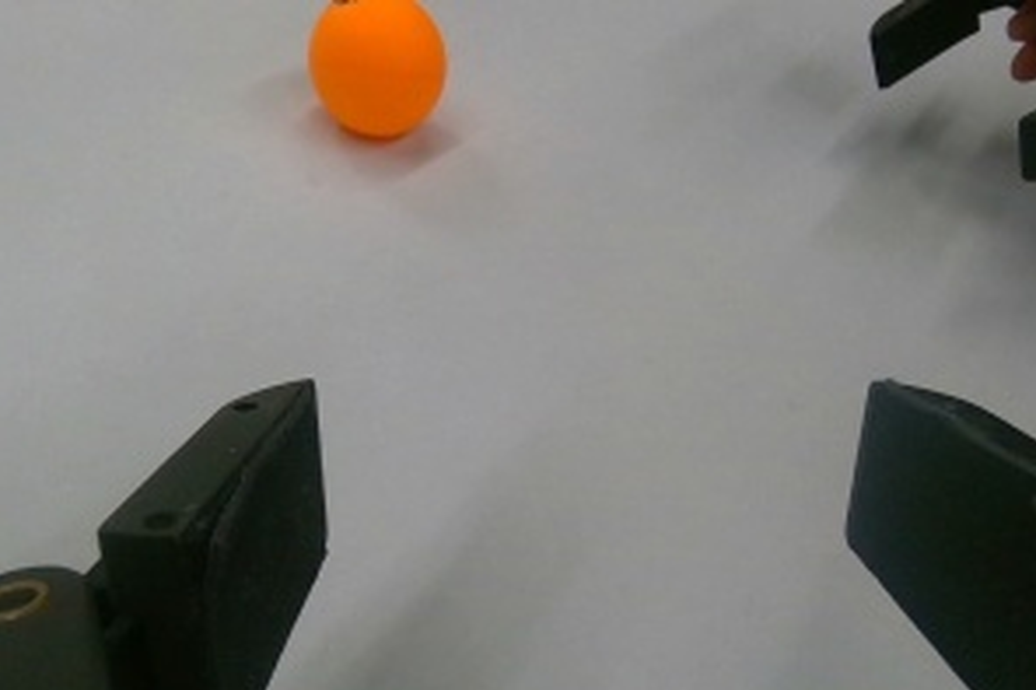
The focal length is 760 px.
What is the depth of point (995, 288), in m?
0.257
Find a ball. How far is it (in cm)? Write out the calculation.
Position in the image: (376, 64)
Edge pixels: (309, 70), (446, 70)
Size in pixels = 446 - 309 = 137 px
Actual size: about 3.9 cm
Depth = focal length * actual size / size in pixels = 760 * 3.9 / 137 = 21.6 cm
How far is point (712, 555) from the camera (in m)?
0.170
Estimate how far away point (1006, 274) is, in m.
0.264
